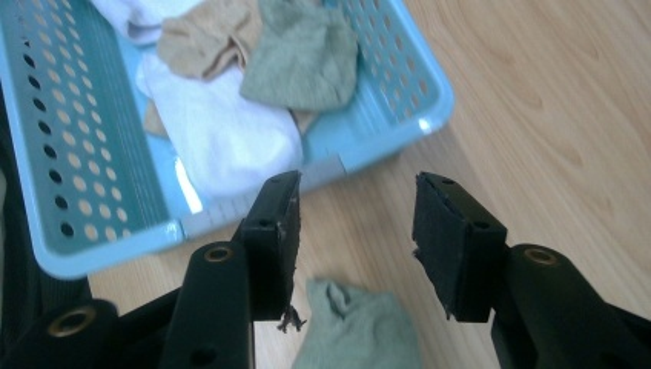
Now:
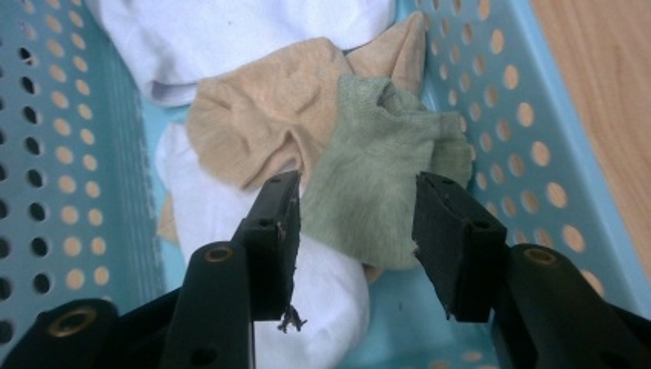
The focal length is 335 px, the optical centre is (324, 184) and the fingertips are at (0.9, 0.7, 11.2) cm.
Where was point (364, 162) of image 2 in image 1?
[282, 46]
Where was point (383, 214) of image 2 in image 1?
[298, 73]
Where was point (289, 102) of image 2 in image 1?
[229, 22]
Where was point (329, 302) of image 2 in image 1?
[272, 143]
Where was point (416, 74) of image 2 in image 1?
out of view
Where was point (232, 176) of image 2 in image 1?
[194, 70]
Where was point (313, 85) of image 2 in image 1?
[245, 10]
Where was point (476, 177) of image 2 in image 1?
[362, 53]
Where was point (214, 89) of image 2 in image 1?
[174, 23]
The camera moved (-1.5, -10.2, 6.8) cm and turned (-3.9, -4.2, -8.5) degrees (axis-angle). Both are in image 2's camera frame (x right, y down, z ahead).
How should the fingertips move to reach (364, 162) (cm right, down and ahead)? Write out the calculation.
In image 1: (282, 46)
Lens distortion: small
With the camera's turn undone = (282, 46) rotated by (3.9, 4.2, 8.5) degrees = (329, 16)
Disparity in y = 16 - 162 = -146 px
Pixels from centre = 16 - 184 = -168 px
Depth = (focal length × move down - pixels from centre × move ahead) / disparity = (335 × (-10.2) - (-168) × 6.8) / (-146) = (-3417 - (-1142.4)) / (-146) = -2274.6 / (-146) = 15.6 cm
Right of the camera = (x - centre x) × depth / focal length = (364 - 324) × 15.6 / 335 = 1.9 cm
Down from the camera = (y - centre y) × depth / focal length = (162 - 184) × 15.6 / 335 = -1.0 cm
From the fingertips = (right, down, depth) - fingertips = (1.9, -1.0, 15.6) - (0.9, 0.7, 11.2) = (1.0, -1.7, 4.4) cm
Is that point where the fingertips would close? no
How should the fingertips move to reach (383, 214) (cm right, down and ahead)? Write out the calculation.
In image 1: (298, 73)
Lens distortion: small
With the camera's turn undone = (298, 73) rotated by (3.9, 4.2, 8.5) degrees = (341, 46)
Disparity in y = 46 - 214 = -168 px
Pixels from centre = 46 - 184 = -138 px
Depth = (focal length × move down - pixels from centre × move ahead) / disparity = (335 × (-10.2) - (-138) × 6.8) / (-168) = (-3417 - (-938.4)) / (-168) = -2478.6 / (-168) = 14.8 cm
Right of the camera = (x - centre x) × depth / focal length = (383 - 324) × 14.8 / 335 = 2.6 cm
Down from the camera = (y - centre y) × depth / focal length = (214 - 184) × 14.8 / 335 = 1.3 cm
From the fingertips = (right, down, depth) - fingertips = (2.6, 1.3, 14.8) - (0.9, 0.7, 11.2) = (1.7, 0.6, 3.6) cm
Is that point where the fingertips would close? no
